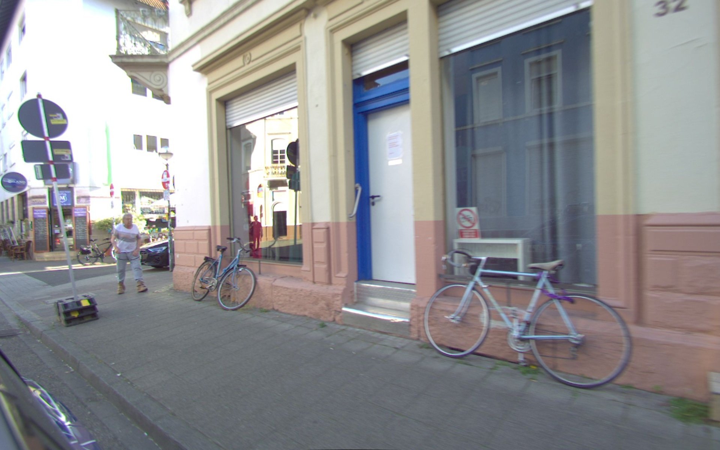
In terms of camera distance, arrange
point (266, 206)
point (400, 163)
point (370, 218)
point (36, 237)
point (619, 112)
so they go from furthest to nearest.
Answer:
point (36, 237)
point (266, 206)
point (370, 218)
point (400, 163)
point (619, 112)

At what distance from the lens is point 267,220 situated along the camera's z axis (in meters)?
6.51

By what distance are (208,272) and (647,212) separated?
20.2 ft

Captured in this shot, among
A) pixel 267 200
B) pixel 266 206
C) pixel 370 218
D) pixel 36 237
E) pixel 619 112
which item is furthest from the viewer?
pixel 36 237

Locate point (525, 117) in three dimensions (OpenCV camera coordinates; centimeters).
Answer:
(175, -106, 384)

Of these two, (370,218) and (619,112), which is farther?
(370,218)

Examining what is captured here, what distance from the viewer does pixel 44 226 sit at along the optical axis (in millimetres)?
17555

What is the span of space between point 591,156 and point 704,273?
145 centimetres

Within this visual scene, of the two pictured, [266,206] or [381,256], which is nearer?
[381,256]

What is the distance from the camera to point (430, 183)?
3.81 metres

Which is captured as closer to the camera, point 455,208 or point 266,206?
point 455,208

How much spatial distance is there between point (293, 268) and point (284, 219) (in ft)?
3.88

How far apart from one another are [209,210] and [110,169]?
14.3m

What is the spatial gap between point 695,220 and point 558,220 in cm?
123

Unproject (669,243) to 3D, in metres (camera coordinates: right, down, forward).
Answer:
(2.12, 0.13, 2.52)

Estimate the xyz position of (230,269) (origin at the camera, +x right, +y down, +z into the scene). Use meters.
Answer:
(-2.11, 0.76, 6.37)

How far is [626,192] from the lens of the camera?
2.74m

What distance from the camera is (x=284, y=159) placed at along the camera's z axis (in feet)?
29.4

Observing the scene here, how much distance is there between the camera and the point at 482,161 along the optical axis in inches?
164

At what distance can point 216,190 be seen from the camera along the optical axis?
6.59 m

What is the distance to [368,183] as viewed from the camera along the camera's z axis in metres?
4.79

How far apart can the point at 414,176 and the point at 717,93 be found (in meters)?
2.56

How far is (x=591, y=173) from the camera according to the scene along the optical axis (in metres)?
3.53
